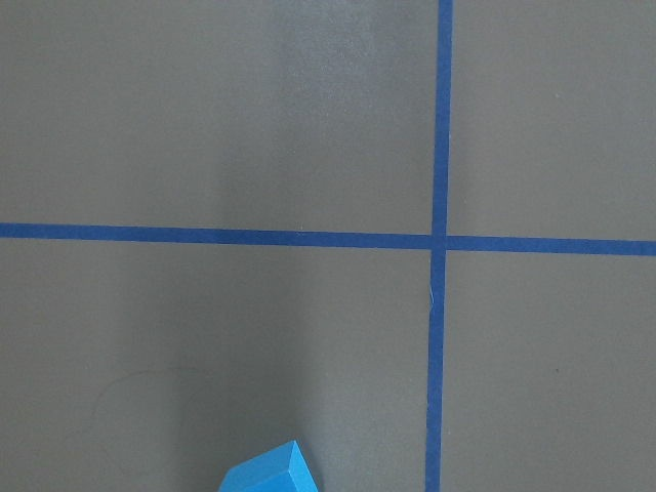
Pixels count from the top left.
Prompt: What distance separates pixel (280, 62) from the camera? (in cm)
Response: 33.3 centimetres

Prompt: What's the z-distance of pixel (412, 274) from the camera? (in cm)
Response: 32.8 centimetres

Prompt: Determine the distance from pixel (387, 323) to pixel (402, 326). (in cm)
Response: 1.0 centimetres

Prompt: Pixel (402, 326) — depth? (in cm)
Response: 32.7 centimetres

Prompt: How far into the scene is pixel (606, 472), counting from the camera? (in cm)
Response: 32.5 centimetres

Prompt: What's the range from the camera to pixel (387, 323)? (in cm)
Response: 32.7 centimetres

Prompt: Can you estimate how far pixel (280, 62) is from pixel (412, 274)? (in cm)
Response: 17.6 centimetres

